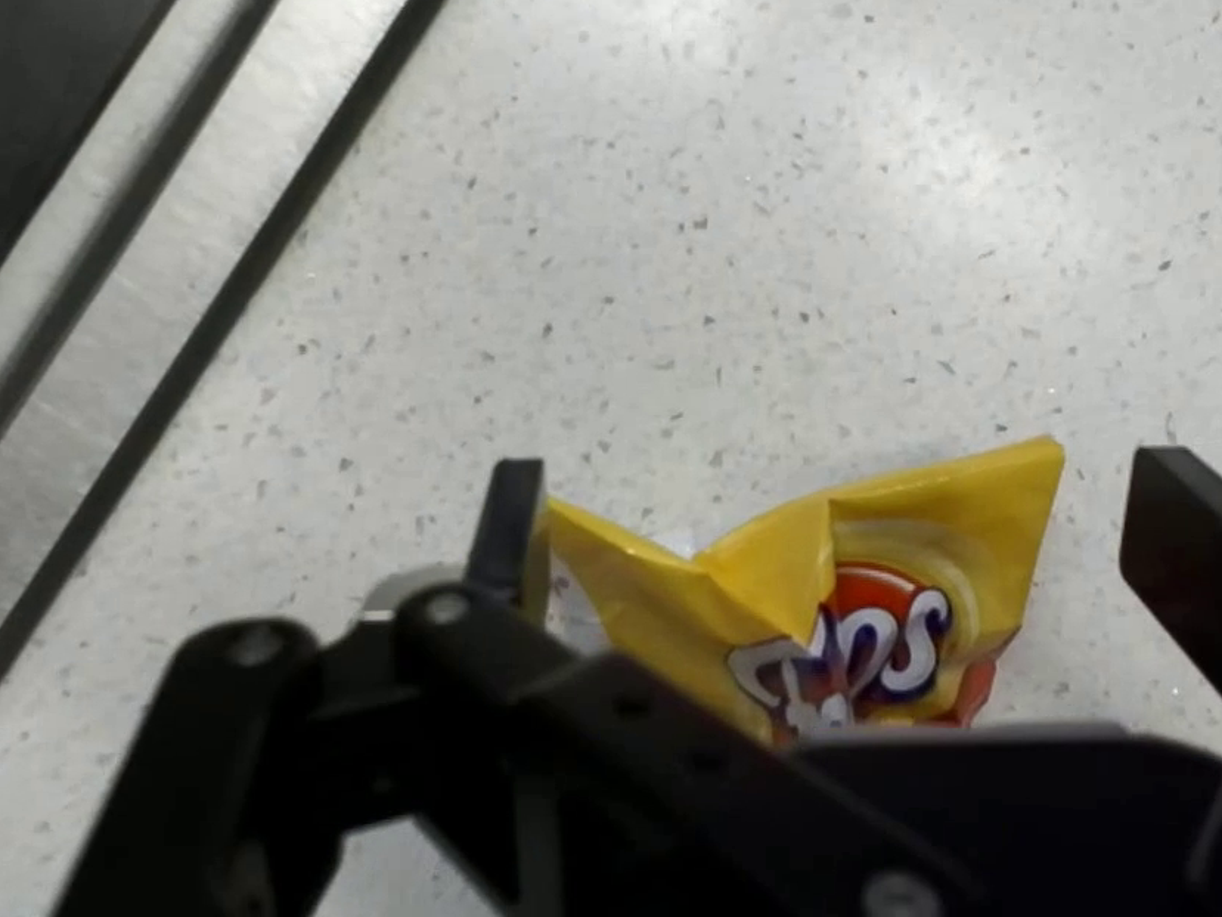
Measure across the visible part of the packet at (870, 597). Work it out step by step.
Real size ≈ 8.4 cm
Edge pixels: (602, 631), (1031, 578)
Size in the image = √((1031 - 602)² + (631 - 578)²) = 432 px
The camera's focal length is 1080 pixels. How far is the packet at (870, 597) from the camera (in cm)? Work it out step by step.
Distance from the camera = focal length × real size / size in the image = 1080 × 8.4 / 432 = 21.0 cm
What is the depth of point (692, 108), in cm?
24.7
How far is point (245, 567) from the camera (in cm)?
24.5
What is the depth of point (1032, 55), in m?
0.249
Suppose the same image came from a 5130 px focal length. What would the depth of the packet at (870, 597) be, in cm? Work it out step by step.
Distance from the camera = focal length × real size / size in the image = 5130 × 8.4 / 432 = 99.8 cm
